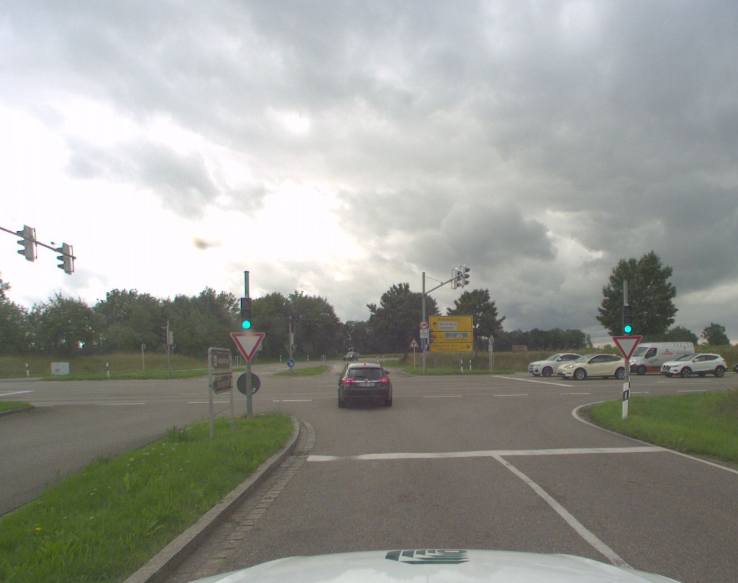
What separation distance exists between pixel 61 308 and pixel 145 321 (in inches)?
666

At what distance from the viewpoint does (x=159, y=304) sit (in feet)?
260

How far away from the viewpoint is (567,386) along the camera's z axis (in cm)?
2389

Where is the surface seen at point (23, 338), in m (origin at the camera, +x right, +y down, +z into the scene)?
(-36.59, 5.35, 57.33)

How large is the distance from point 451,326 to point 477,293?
1863 centimetres

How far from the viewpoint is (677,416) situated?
40.7 feet

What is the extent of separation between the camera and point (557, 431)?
10.5 meters

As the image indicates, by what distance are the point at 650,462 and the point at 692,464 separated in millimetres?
573

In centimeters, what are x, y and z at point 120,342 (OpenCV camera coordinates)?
(-2756, 592, 5882)

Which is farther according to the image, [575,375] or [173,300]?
[173,300]

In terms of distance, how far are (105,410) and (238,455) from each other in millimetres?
11666

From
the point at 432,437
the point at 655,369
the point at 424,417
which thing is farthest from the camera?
the point at 655,369

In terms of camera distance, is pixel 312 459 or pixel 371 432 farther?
pixel 371 432

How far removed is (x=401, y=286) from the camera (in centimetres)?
6898

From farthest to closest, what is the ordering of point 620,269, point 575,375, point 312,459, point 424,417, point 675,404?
1. point 620,269
2. point 575,375
3. point 675,404
4. point 424,417
5. point 312,459

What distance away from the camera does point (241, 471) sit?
6490mm

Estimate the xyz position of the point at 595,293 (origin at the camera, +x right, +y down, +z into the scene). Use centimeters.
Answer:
(681, 3, 1437)

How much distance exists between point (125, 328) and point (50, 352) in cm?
938

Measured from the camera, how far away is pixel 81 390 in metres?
25.6

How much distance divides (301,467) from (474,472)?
102 inches

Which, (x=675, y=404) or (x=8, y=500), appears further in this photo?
(x=675, y=404)

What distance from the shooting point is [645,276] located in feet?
151

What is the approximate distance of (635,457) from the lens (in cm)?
737
